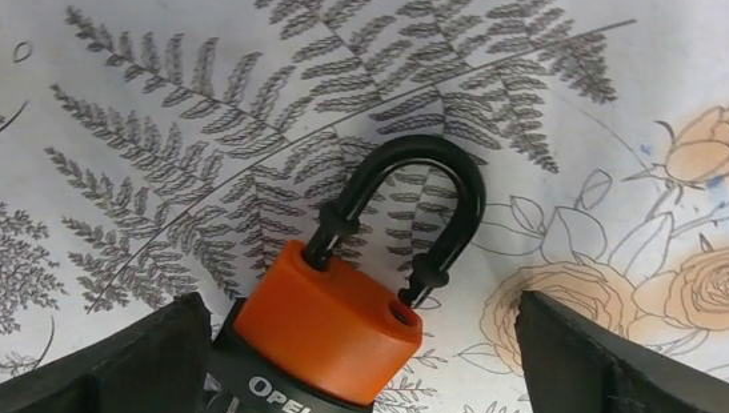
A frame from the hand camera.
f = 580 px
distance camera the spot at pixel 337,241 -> Somewhere near 13.9 cm.
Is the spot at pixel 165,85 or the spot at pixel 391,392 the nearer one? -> The spot at pixel 165,85, it seems.
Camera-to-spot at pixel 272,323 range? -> 13.8 cm or so.
